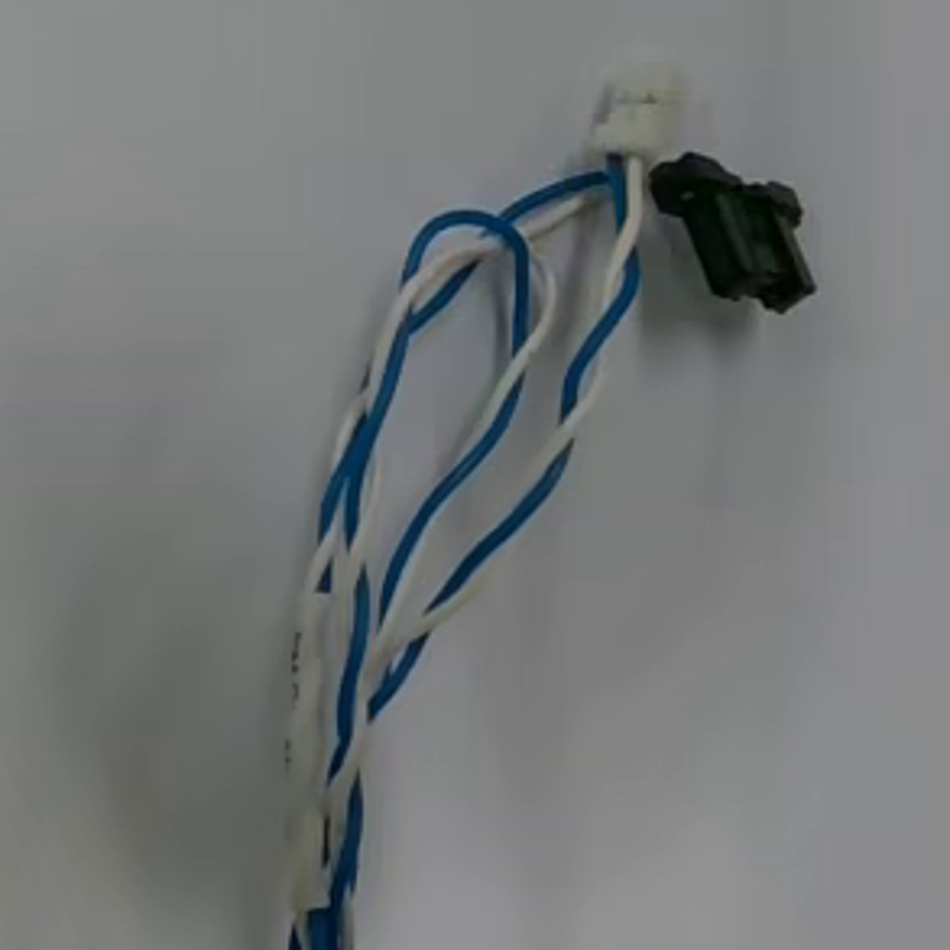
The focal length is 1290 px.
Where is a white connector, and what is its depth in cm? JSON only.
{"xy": [646, 115], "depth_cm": 9.9}
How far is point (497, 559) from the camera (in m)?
0.11
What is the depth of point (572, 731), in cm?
11.5
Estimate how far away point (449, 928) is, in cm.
12.1
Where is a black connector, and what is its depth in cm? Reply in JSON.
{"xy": [737, 238], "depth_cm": 9.6}
